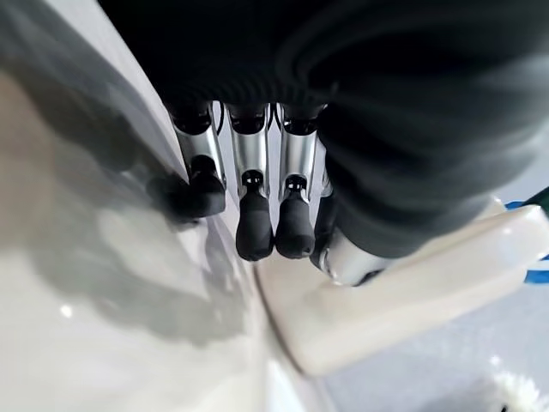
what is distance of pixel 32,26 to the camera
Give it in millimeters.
The depth is 66 mm.
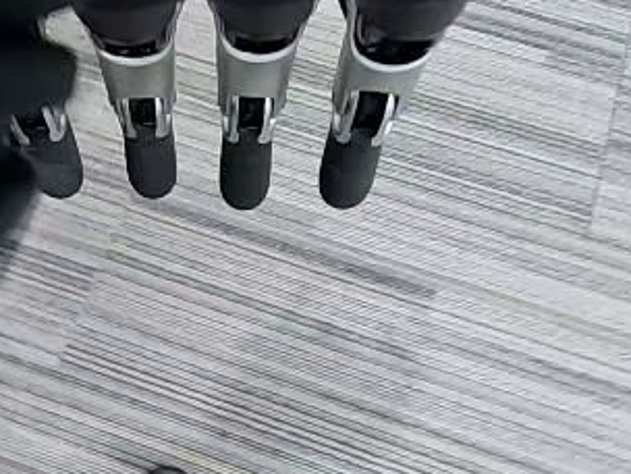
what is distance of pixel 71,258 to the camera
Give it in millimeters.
The depth is 627 mm.
